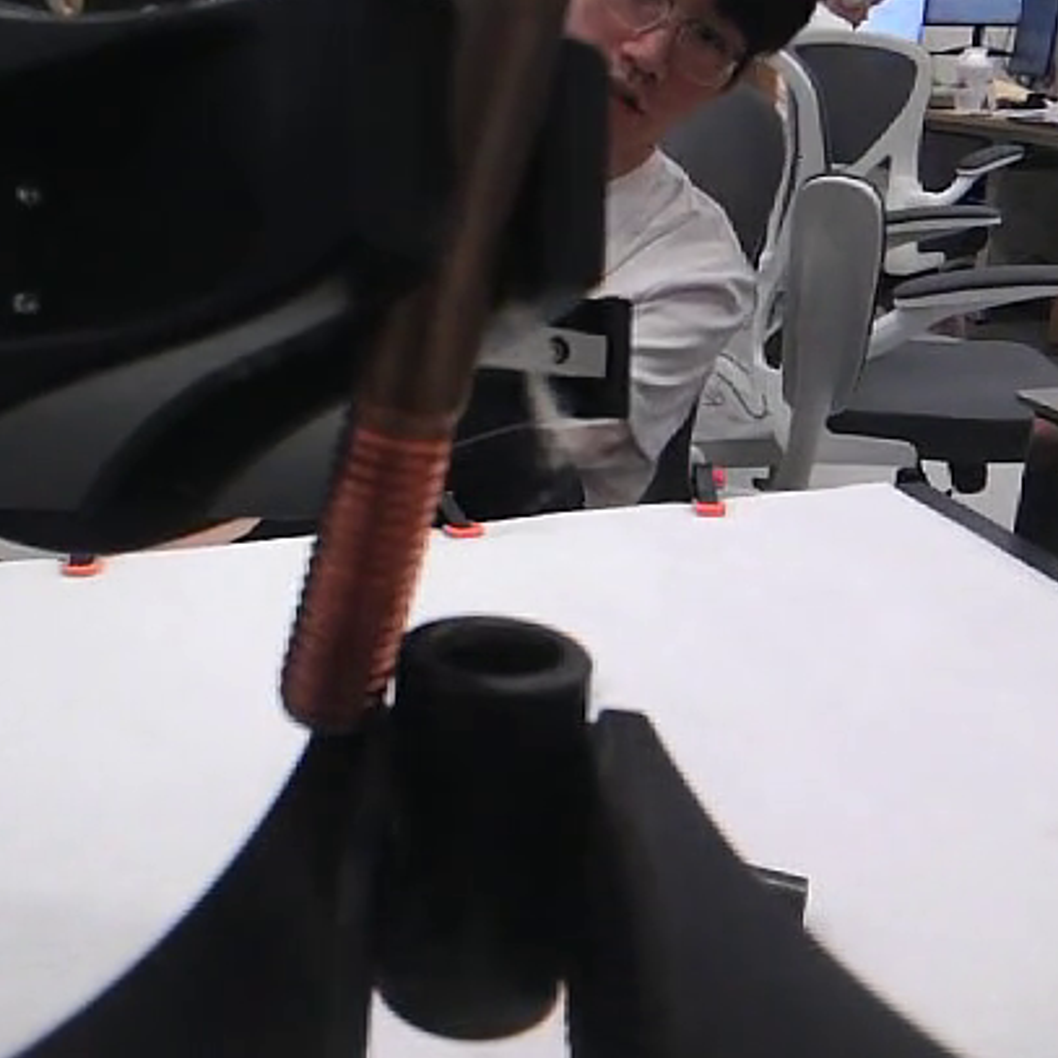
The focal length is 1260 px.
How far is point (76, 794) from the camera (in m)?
0.451
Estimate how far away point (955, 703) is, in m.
0.517
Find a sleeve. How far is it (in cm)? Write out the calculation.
Pixel: (479, 809)
Edge pixels: (466, 1041), (504, 616)
Apparent size = √((504 − 466)² + (1041 − 616)²) = 427 px
Actual size ≈ 3.5 cm
Depth = focal length × actual size / apparent size = 1260 × 3.5 / 427 = 10.3 cm
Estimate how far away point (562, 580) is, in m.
0.625
